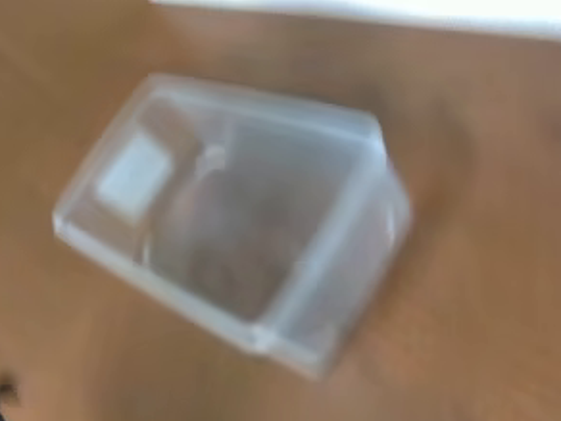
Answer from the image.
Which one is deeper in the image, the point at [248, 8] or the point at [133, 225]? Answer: the point at [248, 8]
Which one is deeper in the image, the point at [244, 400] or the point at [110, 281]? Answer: the point at [110, 281]
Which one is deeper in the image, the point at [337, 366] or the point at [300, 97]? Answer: the point at [300, 97]
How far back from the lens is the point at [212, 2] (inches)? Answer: 35.6 inches
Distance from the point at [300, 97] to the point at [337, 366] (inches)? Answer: 12.7 inches
